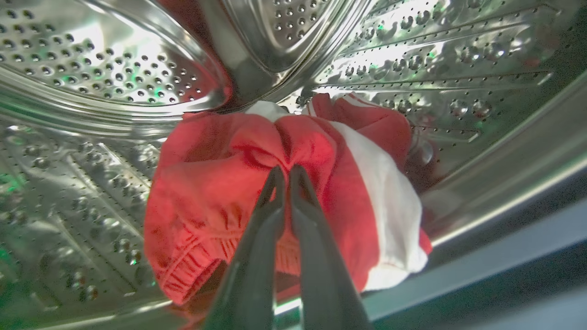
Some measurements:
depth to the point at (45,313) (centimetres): 11
